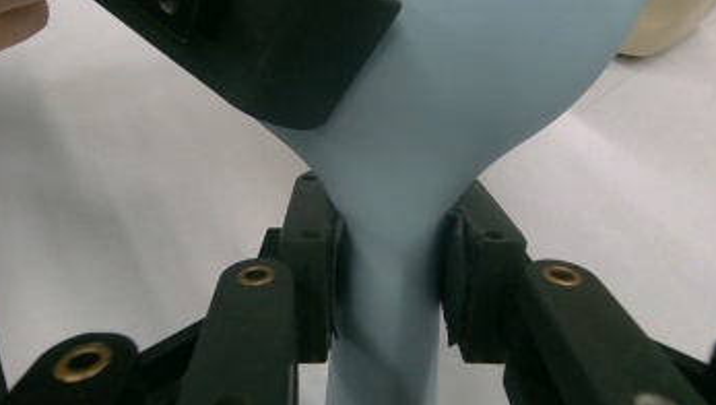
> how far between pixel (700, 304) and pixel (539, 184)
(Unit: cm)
7.4 centimetres
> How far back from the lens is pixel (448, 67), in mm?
67 millimetres
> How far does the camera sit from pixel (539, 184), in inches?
8.0 inches
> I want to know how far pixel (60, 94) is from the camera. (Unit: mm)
234 millimetres
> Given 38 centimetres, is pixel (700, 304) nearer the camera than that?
Yep
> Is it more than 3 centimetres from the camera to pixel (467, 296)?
Yep
